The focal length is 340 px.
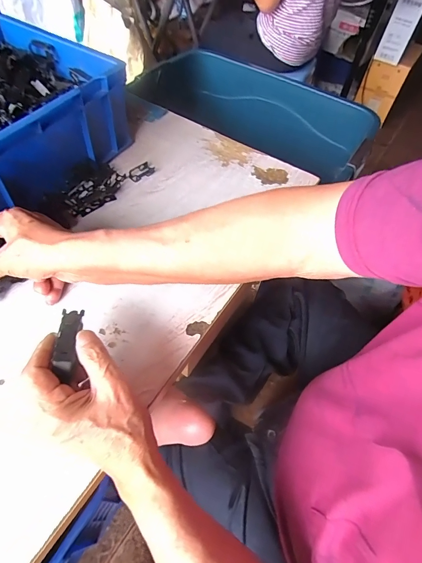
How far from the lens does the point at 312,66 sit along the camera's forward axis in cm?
151.7

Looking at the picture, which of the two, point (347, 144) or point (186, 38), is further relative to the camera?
point (186, 38)

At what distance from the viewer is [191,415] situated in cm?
51.3

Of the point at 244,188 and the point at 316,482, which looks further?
the point at 244,188

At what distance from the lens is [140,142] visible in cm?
59.8

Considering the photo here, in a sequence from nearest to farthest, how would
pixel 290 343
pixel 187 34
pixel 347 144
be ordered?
1. pixel 290 343
2. pixel 347 144
3. pixel 187 34

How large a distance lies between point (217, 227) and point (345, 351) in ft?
1.314

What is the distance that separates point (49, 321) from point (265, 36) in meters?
1.423

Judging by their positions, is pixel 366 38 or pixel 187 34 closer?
pixel 366 38

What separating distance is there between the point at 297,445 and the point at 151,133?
54.7 centimetres

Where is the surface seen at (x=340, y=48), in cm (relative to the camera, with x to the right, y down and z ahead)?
(74.6, -133.8, 196.8)

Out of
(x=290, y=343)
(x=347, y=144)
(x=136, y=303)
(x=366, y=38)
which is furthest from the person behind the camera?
(x=366, y=38)

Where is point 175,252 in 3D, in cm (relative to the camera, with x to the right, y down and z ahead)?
(-3.2, -2.7, 31.3)

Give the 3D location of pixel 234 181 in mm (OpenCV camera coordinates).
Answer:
(39, -162, 556)

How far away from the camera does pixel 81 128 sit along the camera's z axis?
481 millimetres

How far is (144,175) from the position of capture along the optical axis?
0.545m

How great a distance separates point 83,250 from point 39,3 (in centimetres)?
192.3

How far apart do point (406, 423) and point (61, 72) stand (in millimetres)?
652

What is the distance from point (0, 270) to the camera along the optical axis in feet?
1.122

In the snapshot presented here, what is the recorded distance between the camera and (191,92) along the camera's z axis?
977 millimetres

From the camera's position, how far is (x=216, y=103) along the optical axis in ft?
3.291

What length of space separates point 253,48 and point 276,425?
143.2cm

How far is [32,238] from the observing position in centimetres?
32.8
